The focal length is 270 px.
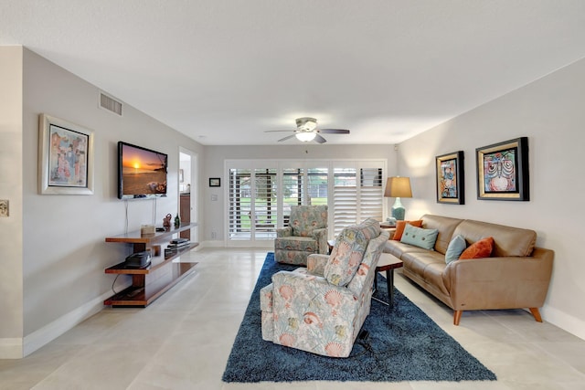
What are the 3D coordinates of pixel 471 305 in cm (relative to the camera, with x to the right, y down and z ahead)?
(178, 110, 264)

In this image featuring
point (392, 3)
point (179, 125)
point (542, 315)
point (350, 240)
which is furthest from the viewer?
point (179, 125)

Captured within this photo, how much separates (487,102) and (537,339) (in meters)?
2.75

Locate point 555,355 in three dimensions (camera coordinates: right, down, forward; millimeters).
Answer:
(2122, 1299, 2143)

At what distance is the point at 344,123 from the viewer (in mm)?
4488

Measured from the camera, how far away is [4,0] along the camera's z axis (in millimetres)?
1615

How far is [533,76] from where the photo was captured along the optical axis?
2.71 meters

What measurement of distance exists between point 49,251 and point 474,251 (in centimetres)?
416

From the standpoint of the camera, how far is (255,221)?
635 centimetres

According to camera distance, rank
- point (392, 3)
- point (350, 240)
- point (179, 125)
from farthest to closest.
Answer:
point (179, 125)
point (350, 240)
point (392, 3)

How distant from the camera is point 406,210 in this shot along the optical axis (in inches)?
232

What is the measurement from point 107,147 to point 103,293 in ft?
5.57

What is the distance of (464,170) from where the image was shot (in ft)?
12.9

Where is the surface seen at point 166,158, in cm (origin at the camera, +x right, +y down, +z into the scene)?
(-210, -61, 444)

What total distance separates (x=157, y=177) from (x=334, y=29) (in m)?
3.35

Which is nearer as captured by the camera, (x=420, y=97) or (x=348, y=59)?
(x=348, y=59)

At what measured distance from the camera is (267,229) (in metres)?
6.30

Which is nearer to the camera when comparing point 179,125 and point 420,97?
point 420,97

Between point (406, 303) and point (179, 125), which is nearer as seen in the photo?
point (406, 303)

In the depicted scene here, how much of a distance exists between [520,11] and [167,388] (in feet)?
11.2

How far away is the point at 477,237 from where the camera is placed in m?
3.25

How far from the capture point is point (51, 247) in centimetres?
240

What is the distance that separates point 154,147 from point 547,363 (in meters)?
5.10
